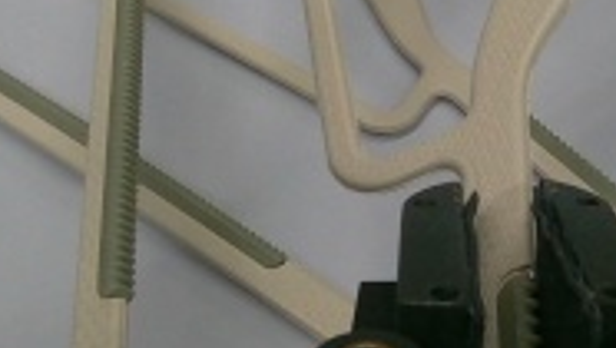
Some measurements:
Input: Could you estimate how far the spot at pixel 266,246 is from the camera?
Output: 19.1 centimeters
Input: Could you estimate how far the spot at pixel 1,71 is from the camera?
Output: 23.4 centimeters
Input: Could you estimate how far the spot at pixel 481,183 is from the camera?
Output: 9.8 centimeters
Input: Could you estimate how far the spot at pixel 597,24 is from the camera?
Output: 21.7 centimeters
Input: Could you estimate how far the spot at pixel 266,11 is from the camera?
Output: 23.5 centimeters
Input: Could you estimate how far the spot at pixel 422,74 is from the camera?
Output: 21.4 centimeters
